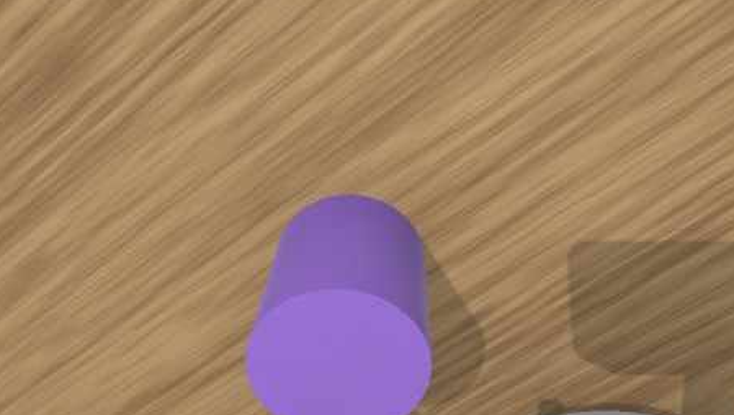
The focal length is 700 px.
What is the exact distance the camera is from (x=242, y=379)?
213 millimetres

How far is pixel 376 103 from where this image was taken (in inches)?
6.80

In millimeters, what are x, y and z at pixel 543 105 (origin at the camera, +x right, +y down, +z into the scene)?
(44, -25, 171)

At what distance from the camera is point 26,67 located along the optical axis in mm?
172

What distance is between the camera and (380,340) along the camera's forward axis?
5.89 inches

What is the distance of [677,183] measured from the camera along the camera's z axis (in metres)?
0.179

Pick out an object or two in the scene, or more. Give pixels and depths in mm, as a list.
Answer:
- cylinder [344, 321]: 148 mm

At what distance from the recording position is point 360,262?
6.08 inches

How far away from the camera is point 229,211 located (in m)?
0.188

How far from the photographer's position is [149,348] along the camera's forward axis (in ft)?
0.687

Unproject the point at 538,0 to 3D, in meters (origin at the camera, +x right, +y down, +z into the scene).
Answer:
(0.040, -0.048, 0.160)
